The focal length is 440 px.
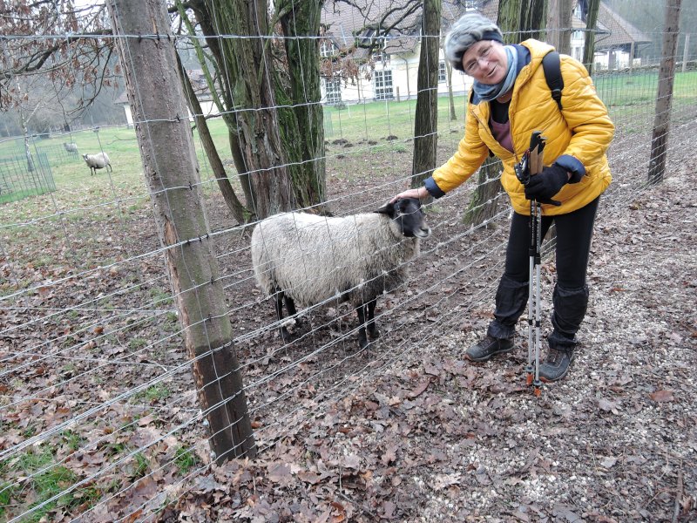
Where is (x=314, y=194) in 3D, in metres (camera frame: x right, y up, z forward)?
(-0.48, 0.95, 6.25)

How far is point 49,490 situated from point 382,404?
234cm

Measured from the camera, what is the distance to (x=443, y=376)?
3.67m

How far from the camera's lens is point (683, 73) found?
9273mm

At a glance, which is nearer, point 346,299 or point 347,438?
point 347,438

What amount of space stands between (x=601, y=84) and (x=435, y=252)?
152 inches

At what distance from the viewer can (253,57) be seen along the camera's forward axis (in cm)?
504

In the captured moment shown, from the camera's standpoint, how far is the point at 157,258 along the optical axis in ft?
24.5

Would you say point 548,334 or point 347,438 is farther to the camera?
point 548,334

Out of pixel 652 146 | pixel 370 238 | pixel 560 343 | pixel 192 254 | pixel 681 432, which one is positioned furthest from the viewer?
pixel 652 146

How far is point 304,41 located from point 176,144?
3.95 meters

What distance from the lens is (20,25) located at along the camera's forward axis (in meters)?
7.08

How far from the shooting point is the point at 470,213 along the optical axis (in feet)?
23.2

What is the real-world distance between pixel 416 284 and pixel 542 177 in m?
3.25

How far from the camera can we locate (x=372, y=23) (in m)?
8.56

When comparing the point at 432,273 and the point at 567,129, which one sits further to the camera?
the point at 432,273

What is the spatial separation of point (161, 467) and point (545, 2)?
638 cm

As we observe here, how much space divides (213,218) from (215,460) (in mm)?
7090

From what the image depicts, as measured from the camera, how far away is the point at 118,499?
9.02ft

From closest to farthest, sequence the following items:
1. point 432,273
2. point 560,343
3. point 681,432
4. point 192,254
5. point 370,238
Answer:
1. point 192,254
2. point 681,432
3. point 560,343
4. point 370,238
5. point 432,273

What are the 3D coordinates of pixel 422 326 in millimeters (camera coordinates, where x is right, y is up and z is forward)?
(796, -702, 4738)

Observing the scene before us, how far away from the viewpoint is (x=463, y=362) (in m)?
3.86

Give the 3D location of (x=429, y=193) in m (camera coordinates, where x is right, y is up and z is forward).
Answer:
(0.65, 0.55, 3.55)
